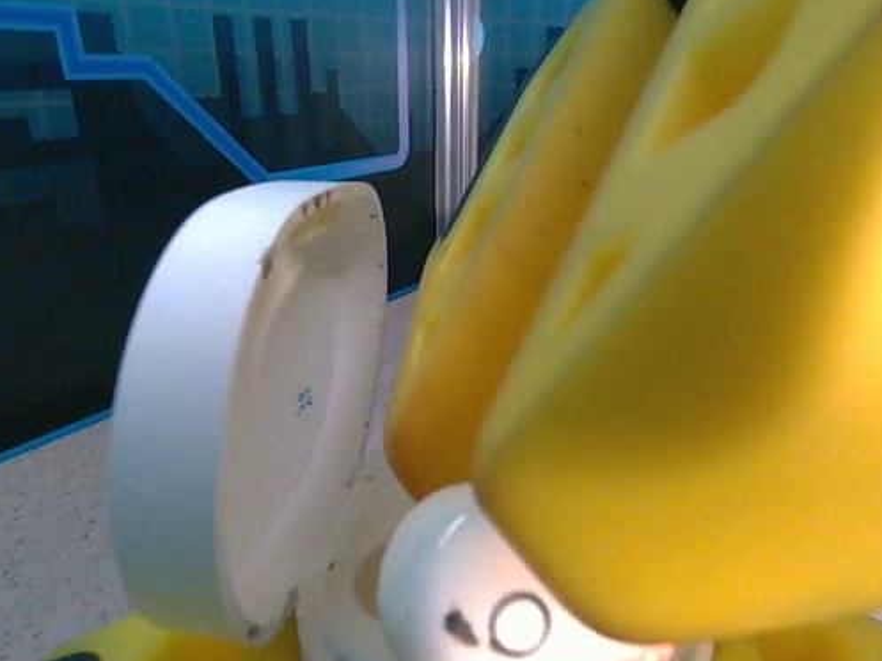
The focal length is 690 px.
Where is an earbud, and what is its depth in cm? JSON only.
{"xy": [474, 628], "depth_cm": 5.0}
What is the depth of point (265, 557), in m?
0.06
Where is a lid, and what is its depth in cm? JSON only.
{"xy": [215, 398], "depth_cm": 4.5}
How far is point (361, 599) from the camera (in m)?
0.06
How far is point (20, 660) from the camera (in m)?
0.32
